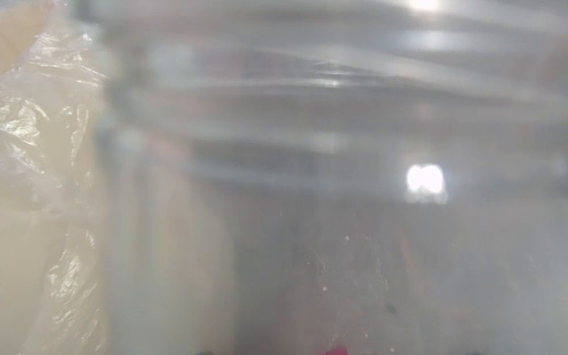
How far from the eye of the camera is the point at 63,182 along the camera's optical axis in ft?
0.558

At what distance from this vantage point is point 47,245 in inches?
6.53

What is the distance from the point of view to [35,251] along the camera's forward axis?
0.162 meters

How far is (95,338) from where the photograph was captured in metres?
0.186

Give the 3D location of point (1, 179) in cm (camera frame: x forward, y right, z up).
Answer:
(15.3, -10.0, 0.0)

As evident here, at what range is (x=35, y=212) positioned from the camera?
0.527 ft

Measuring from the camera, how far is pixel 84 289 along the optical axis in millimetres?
181

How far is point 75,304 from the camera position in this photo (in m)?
0.178

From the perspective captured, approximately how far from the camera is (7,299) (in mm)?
157

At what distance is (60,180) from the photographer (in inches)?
6.66
